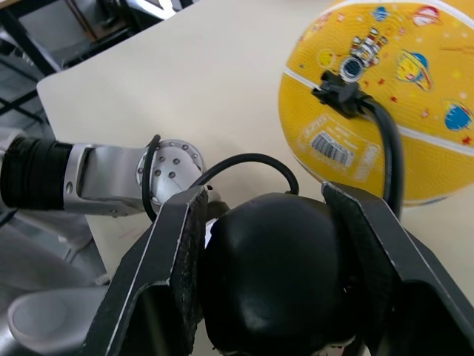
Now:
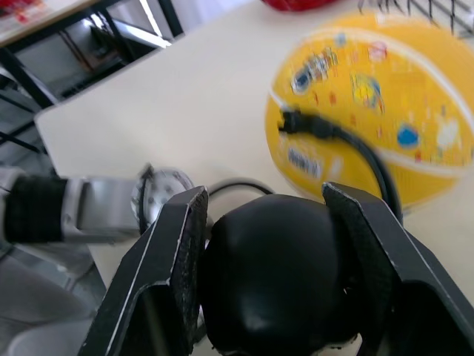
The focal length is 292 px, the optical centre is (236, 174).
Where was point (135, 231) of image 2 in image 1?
[140, 204]
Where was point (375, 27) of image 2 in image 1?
out of view
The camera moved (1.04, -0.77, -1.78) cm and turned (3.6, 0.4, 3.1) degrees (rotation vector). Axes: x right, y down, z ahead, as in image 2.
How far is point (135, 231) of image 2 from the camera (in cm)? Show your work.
Match in image 1: (140, 204)
Lens distortion: small
Corrected for the turn = (140, 204) rotated by (-3.6, -0.4, -3.1) degrees = (139, 228)
Parallax in x = 139 - 135 = 4 px, too small to triangulate
Depth: about 26.7 cm
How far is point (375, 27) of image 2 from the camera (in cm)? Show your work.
Match in image 1: out of view, so can't triangulate
Depth: about 20.6 cm
